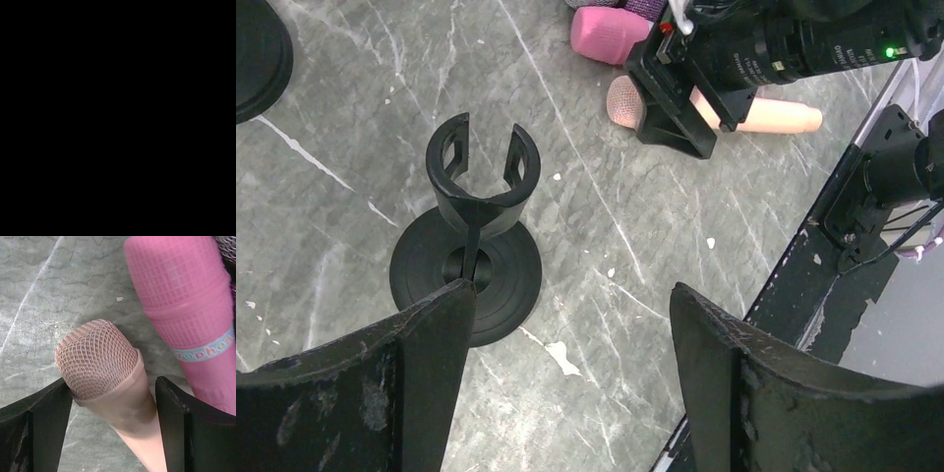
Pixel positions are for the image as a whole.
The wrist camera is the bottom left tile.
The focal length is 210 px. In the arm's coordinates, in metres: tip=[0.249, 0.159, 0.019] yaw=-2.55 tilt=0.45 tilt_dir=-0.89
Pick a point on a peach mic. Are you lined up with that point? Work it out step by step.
Peach mic: at (100, 356)
Spot straight below the gripper: (114, 379)
Error right in the image ~ -0.006 m
Error up in the image ~ 0.027 m
Image right, in the arm's axes = (cos(yaw), sin(yaw)) = (cos(-2.55), sin(-2.55)) = (-0.830, -0.558)
Image up, in the arm's axes = (-sin(yaw), cos(yaw)) = (0.558, -0.830)
Move = error right * image right + error up * image up = -0.006 * (-0.830, -0.558) + 0.027 * (0.558, -0.830) = (0.020, -0.019) m
New position = tip + move = (0.249, 0.159) + (0.020, -0.019) = (0.269, 0.140) m
Length of the move = sqrt(0.020**2 + (-0.019)**2) = 0.028 m
Lined up (within 0.02 m)? 0.028 >= 0.02, so no
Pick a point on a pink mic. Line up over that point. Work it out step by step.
Pink mic: at (186, 290)
Spot straight below the gripper: (114, 379)
Error right in the image ~ 0.036 m
Error up in the image ~ 0.064 m
Image right, in the arm's axes = (cos(yaw), sin(yaw)) = (cos(-2.55), sin(-2.55)) = (-0.830, -0.558)
Image up, in the arm's axes = (-sin(yaw), cos(yaw)) = (0.558, -0.830)
Move = error right * image right + error up * image up = 0.036 * (-0.830, -0.558) + 0.064 * (0.558, -0.830) = (0.006, -0.073) m
New position = tip + move = (0.249, 0.159) + (0.006, -0.073) = (0.255, 0.086) m
Length of the move = sqrt(0.006**2 + (-0.073)**2) = 0.073 m
Lined up already (within 0.02 m)? 0.073 >= 0.02, so no
